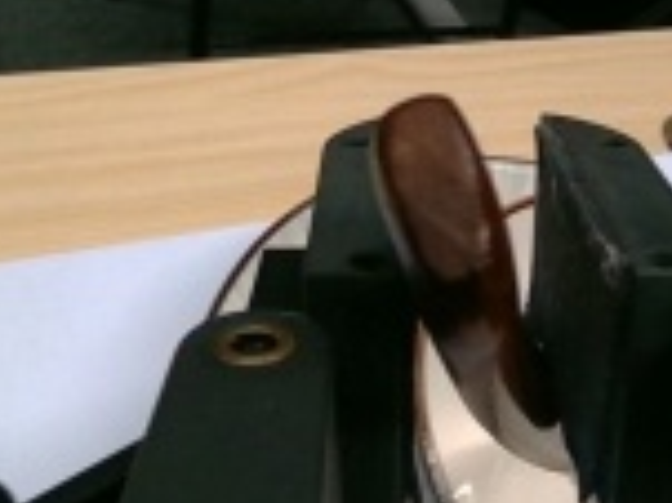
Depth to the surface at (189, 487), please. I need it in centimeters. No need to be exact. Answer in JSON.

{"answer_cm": 6}

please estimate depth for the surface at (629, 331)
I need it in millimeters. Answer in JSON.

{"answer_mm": 79}

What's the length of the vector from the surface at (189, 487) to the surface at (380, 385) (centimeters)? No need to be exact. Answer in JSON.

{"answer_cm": 3}

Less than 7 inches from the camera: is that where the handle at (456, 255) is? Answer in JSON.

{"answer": true}

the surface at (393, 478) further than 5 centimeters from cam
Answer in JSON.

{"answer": true}

